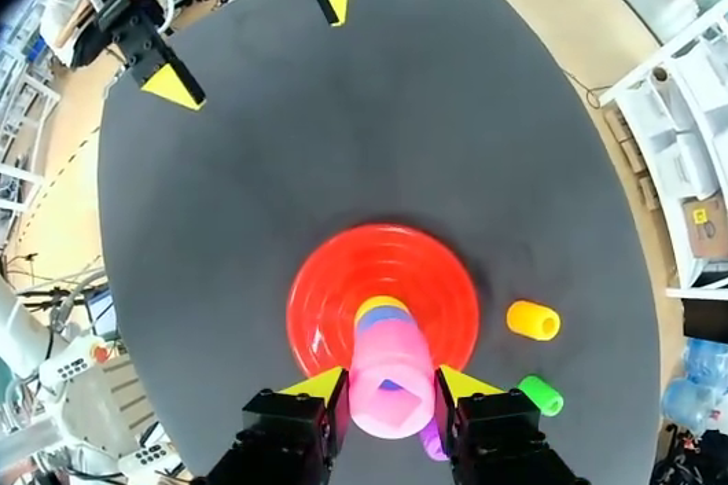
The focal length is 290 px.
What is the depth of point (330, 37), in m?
0.260
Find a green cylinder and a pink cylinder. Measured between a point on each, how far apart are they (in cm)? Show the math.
Green cylinder: at (537, 390), depth ≈ 24.4 cm
Pink cylinder: at (392, 367), depth ≈ 9.8 cm
Offset across the image ≈ 16.2 cm
Depth offset = 24.4 − 9.8 = 14.6 cm
Distance = √(offset across the image² + depth offset²) = √(16.2² + 14.6²) = 21.8 cm
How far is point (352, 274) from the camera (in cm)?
23.6
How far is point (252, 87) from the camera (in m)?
0.253
